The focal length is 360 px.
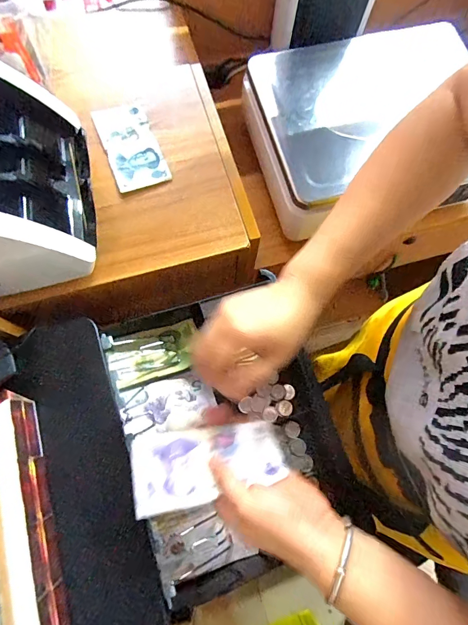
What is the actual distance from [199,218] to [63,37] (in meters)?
0.58

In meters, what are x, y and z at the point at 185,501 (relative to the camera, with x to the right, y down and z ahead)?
(-0.041, 0.163, 0.311)

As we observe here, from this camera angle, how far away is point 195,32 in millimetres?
617

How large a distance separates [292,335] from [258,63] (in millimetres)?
443

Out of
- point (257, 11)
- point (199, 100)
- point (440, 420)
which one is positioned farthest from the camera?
point (257, 11)

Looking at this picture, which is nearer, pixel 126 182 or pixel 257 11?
pixel 126 182

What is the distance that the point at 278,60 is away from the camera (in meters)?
0.53

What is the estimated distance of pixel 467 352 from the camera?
0.23 metres

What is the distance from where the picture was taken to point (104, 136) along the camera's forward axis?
491 mm

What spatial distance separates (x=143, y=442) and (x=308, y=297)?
200mm

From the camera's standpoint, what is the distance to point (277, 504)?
295 millimetres

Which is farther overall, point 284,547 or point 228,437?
point 228,437

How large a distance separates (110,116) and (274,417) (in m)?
0.46

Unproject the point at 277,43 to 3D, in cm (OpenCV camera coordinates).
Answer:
(7.2, -44.2, 59.4)

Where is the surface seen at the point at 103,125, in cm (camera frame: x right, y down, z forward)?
(-17.8, -25.6, 49.5)

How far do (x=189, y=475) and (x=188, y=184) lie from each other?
13.79 inches

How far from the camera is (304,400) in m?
0.44

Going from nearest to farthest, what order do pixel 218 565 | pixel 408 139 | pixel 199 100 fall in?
pixel 408 139 → pixel 218 565 → pixel 199 100

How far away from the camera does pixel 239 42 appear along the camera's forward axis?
641 mm

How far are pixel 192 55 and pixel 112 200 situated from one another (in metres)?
0.28

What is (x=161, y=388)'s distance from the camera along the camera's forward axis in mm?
460

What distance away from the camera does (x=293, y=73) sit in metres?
0.52
